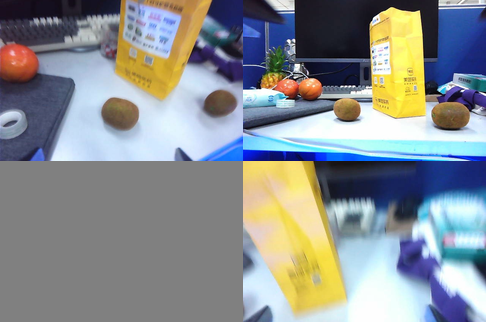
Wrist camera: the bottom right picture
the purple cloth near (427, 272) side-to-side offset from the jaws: right: 10.8 centimetres
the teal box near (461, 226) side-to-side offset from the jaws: right: 17.0 centimetres
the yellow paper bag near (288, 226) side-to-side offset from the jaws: left: 9.7 centimetres
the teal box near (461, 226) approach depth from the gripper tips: 23.6 centimetres
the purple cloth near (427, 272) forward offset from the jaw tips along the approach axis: 18.2 centimetres
